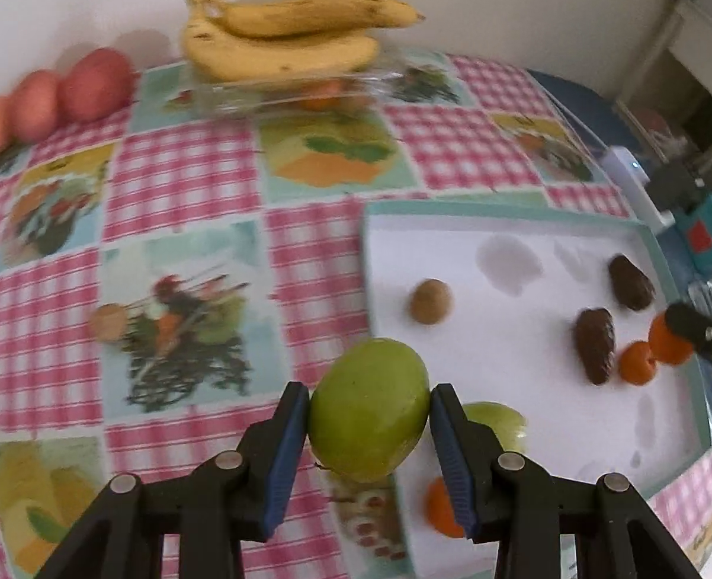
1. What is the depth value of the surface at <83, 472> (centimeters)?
15.5 centimeters.
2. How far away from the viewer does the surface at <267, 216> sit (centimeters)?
24.5 centimeters.
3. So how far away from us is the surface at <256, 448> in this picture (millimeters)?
80 millimeters.
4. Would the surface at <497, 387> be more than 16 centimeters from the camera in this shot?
Yes.
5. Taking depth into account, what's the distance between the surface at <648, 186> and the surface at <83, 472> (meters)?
0.581 meters.
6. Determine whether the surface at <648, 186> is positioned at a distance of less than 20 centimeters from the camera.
No.
